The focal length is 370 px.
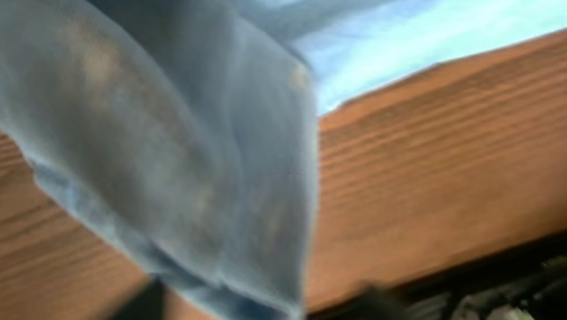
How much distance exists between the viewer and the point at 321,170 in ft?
0.624

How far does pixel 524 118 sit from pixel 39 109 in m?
0.236

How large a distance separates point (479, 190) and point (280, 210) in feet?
0.576

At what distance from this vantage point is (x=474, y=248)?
30.4 cm

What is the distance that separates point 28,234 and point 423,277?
0.937ft

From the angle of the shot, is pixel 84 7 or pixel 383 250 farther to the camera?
pixel 383 250

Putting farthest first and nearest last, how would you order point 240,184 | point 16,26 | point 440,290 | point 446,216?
point 440,290
point 446,216
point 240,184
point 16,26

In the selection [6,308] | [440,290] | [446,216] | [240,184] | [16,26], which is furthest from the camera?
[440,290]

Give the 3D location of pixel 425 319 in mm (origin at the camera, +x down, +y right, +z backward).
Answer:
(141, 125, -326)

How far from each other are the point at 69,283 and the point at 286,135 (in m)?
0.149

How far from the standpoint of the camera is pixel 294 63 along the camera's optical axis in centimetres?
13.5

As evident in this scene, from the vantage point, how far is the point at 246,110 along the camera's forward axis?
126mm

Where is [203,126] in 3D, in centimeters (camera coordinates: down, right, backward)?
(-1.1, -2.7, -12.0)

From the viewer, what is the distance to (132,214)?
122mm

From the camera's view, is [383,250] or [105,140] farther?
[383,250]

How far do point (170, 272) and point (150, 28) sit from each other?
8.7 centimetres

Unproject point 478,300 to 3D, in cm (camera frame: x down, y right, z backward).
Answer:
(11.6, 16.1, -30.6)

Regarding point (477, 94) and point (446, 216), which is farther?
point (446, 216)

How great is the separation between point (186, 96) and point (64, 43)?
0.037m

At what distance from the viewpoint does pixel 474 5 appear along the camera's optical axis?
148 millimetres

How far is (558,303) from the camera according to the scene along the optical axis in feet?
0.951

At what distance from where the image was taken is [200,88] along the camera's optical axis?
0.391ft

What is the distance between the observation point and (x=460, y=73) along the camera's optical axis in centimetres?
17.6
